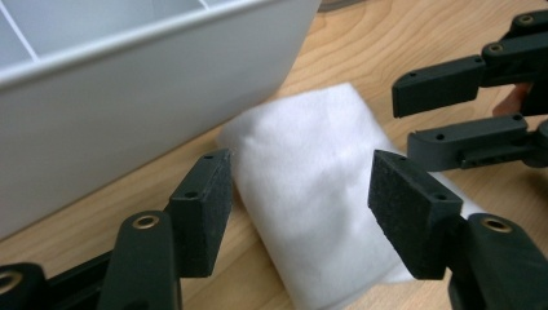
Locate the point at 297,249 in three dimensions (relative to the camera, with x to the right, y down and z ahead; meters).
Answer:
(0.016, 0.064, 0.189)

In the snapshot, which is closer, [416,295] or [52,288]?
[52,288]

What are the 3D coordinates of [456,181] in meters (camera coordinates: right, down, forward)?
(0.182, 0.026, 0.277)

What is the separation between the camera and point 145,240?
62 millimetres

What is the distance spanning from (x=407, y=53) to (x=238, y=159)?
0.27 meters

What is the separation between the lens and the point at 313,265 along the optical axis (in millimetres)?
187

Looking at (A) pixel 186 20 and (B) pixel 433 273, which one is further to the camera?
(A) pixel 186 20

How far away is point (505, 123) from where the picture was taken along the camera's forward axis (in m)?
0.17

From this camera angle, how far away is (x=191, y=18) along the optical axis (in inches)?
4.93

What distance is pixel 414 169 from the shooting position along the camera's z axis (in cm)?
9.0

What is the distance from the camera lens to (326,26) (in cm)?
32.8

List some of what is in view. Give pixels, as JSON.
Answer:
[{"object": "tray wall", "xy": [131, 123]}, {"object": "cloth", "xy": [310, 187]}]

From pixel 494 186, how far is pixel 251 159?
25.7 centimetres

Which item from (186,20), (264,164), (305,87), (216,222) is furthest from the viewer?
(305,87)

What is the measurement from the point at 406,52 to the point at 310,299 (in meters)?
0.30

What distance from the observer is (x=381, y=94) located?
30.3cm

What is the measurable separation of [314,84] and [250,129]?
0.367ft

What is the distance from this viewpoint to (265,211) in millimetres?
196
